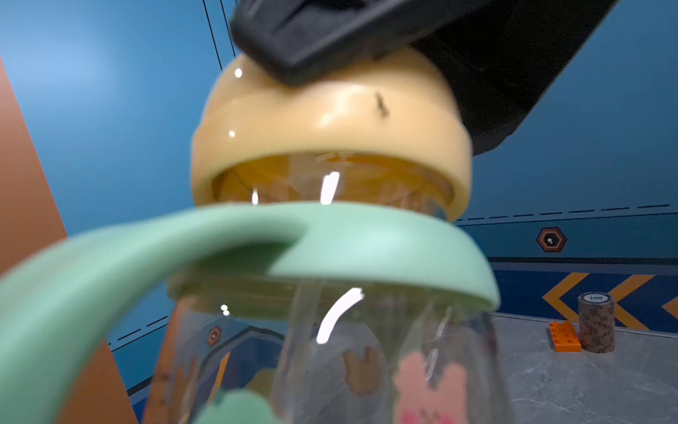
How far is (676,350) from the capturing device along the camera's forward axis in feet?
1.52

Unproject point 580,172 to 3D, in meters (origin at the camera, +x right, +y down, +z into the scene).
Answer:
(0.384, -0.056, 0.598)

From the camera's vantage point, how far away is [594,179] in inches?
23.14

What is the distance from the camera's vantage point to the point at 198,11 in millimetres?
672

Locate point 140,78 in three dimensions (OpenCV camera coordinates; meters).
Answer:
(-0.319, -0.197, 0.592)

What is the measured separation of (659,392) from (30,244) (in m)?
0.80

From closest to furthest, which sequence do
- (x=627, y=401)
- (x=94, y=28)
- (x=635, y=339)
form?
(x=627, y=401)
(x=635, y=339)
(x=94, y=28)

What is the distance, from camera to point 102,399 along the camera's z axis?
511 mm

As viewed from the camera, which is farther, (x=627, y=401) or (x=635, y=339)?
(x=635, y=339)

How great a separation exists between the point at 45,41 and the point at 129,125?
0.14 metres

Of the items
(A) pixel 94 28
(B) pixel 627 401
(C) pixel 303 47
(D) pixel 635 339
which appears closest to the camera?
(C) pixel 303 47

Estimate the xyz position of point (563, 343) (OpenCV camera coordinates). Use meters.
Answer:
(0.322, 0.179, 0.516)

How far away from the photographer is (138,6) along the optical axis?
0.60 m

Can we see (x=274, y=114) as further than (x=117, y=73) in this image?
No

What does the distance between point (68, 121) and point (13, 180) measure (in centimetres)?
10.4

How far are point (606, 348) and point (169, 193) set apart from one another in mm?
691

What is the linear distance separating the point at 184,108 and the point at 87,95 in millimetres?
142

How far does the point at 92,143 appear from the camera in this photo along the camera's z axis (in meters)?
0.54

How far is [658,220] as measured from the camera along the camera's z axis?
54.4cm

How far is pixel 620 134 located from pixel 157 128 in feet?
2.34

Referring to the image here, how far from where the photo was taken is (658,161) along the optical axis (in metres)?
0.53

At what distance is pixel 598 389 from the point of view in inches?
17.00

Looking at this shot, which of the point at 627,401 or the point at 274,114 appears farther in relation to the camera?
the point at 627,401
